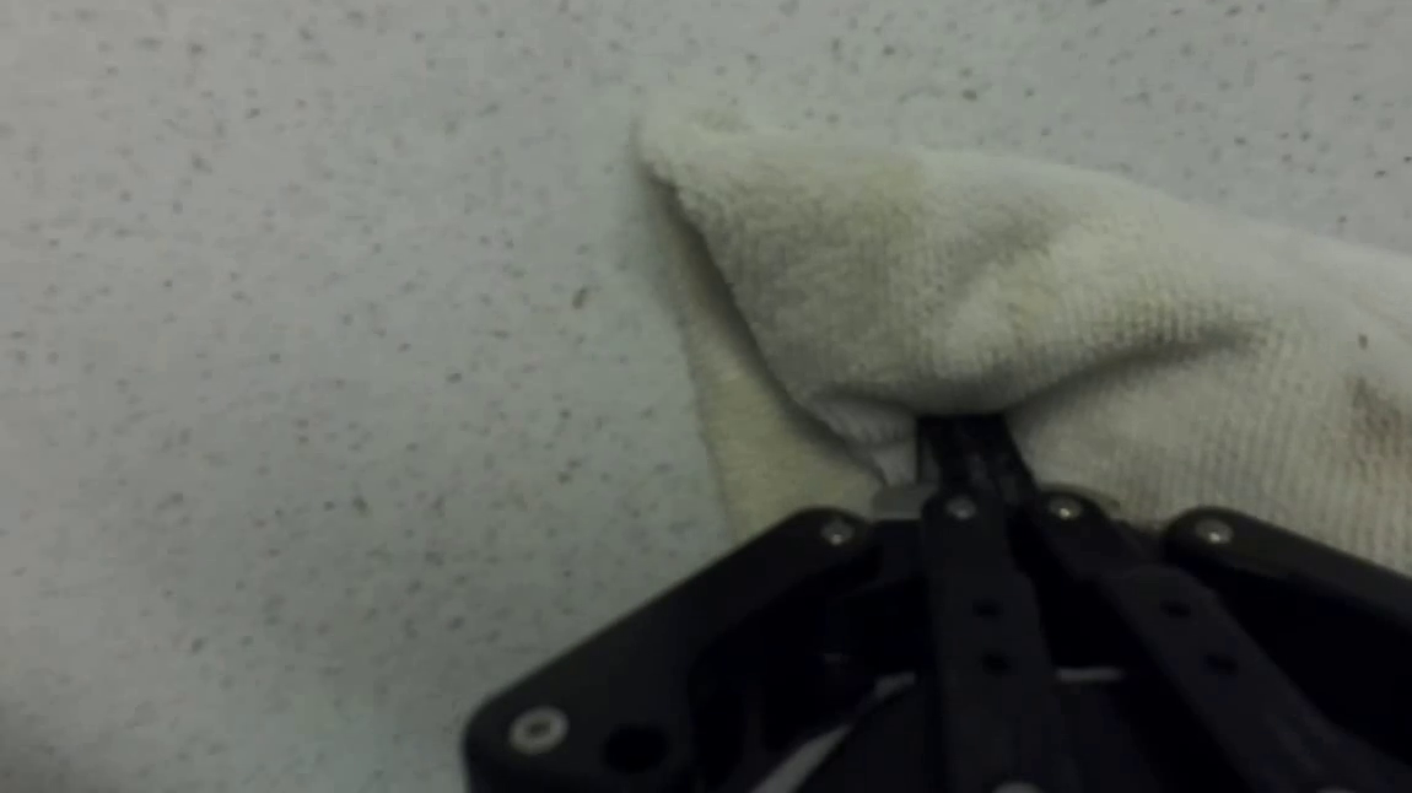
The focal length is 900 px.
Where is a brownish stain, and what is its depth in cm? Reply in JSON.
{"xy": [1381, 419], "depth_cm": 14.8}
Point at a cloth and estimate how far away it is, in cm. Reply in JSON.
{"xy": [1081, 266], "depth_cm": 14.3}
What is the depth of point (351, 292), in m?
0.168
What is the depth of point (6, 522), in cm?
17.7
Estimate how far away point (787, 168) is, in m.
0.146
